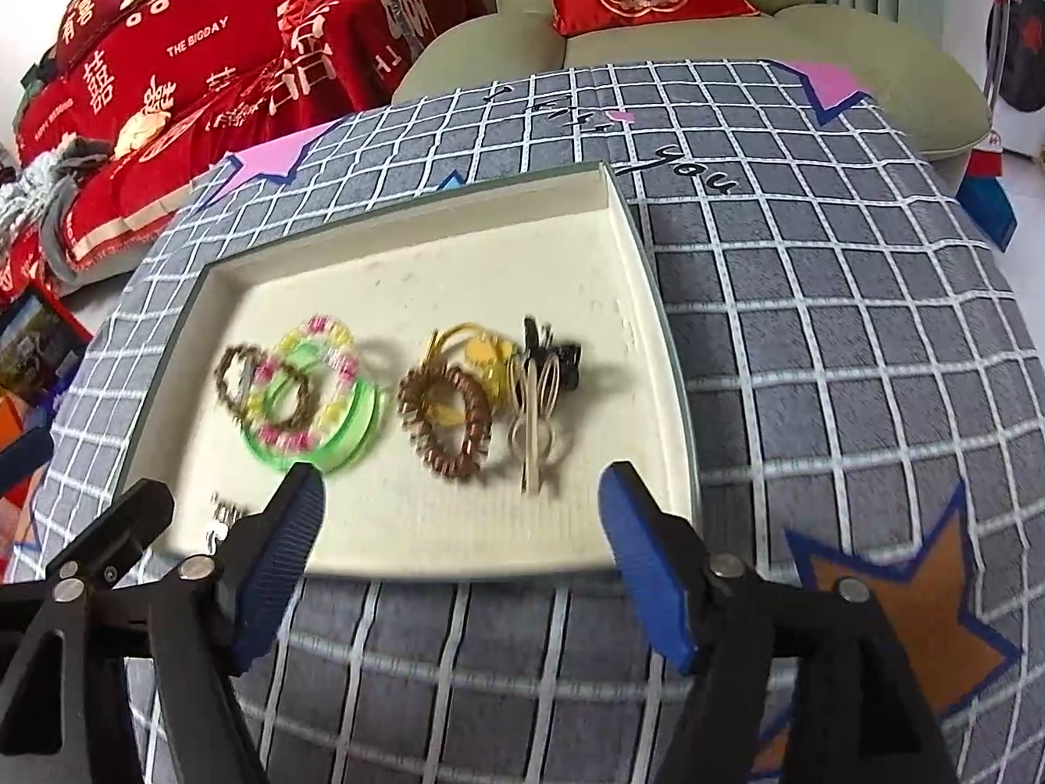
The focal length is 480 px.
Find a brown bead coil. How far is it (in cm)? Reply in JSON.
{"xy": [461, 465], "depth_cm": 18.5}
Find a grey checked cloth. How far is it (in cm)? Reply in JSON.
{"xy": [861, 366], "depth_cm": 16.6}
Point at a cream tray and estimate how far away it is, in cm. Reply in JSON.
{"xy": [548, 246], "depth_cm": 26.5}
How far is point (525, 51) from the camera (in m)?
0.649
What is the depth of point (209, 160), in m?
0.969
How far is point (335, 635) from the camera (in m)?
0.173
